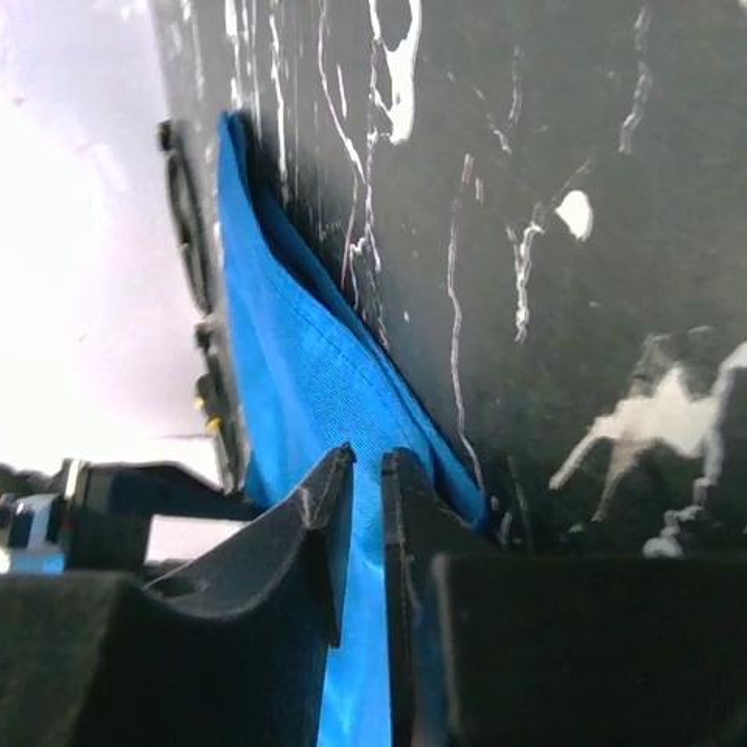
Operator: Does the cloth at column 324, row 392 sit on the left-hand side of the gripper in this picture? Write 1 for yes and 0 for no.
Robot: 1
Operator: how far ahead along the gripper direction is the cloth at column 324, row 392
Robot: Something like 1.5in.
